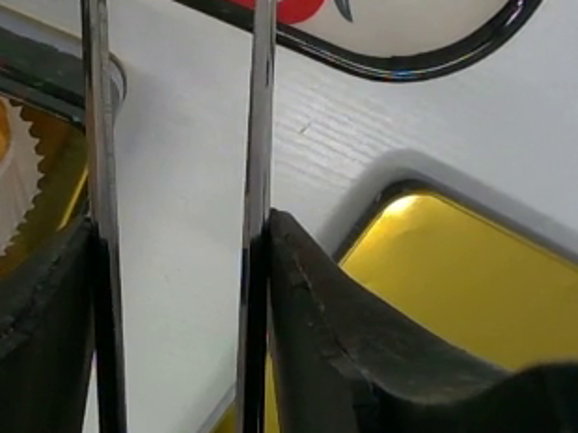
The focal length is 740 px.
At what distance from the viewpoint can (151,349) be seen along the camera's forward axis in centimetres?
30.4

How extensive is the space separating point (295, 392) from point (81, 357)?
0.039 m

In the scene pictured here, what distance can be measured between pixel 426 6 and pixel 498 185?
7.6 cm

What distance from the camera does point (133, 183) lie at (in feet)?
0.863

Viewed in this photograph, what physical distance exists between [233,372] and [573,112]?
16.5cm

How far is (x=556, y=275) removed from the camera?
29.6 cm

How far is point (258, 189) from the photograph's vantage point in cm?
26.4

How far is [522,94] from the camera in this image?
25.7cm

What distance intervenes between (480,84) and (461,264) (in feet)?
0.236

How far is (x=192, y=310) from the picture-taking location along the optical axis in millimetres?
295

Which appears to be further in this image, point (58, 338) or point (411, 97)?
point (411, 97)

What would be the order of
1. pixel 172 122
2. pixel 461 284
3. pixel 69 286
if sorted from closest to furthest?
1. pixel 69 286
2. pixel 172 122
3. pixel 461 284

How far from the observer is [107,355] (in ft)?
0.462

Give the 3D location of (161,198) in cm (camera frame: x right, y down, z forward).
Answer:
(-4.7, -0.7, 26.7)

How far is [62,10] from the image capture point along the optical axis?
228 millimetres

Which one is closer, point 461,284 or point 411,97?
point 411,97

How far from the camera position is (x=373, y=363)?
0.078 m

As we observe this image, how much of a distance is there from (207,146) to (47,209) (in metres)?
0.060

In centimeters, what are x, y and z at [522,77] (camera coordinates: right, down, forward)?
(7.8, -4.7, 25.3)

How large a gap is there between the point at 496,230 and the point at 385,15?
9.6 centimetres

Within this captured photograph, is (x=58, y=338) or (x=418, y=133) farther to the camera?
(x=418, y=133)

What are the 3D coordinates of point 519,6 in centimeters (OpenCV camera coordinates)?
(6.9, -6.4, 22.5)

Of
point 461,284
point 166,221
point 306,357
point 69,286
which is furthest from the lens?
point 461,284
